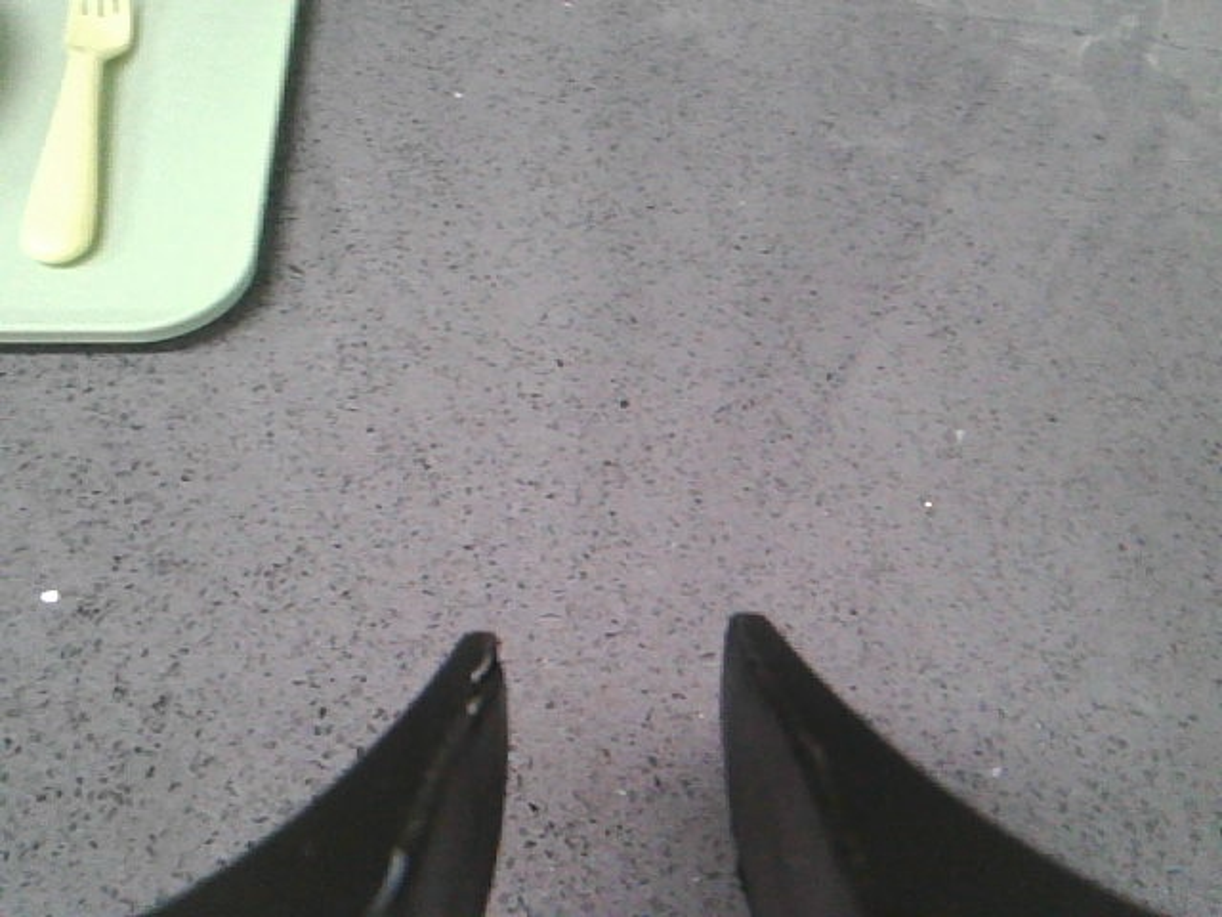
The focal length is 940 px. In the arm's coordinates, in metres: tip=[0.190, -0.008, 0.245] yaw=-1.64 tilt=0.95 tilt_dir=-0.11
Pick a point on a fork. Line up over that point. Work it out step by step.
Fork: at (62, 209)
Going straight down, the gripper lands at: (603, 887)
Error right in the image ≈ -0.189 m
Error up in the image ≈ 0.216 m
Image right, in the arm's axes = (cos(yaw), sin(yaw)) = (cos(-1.64), sin(-1.64)) = (-0.069, -0.998)
Image up, in the arm's axes = (-sin(yaw), cos(yaw)) = (0.998, -0.069)
Move = error right * image right + error up * image up = -0.189 * (-0.069, -0.998) + 0.216 * (0.998, -0.069) = (0.229, 0.174) m
Goal = tip + move = (0.190, -0.008) + (0.229, 0.174) = (0.419, 0.166) m
Distance to move = sqrt(0.229^2 + 0.174^2) = 0.288 m
Lined up to begin with (within 0.02 m)? 0.288 >= 0.02, so no
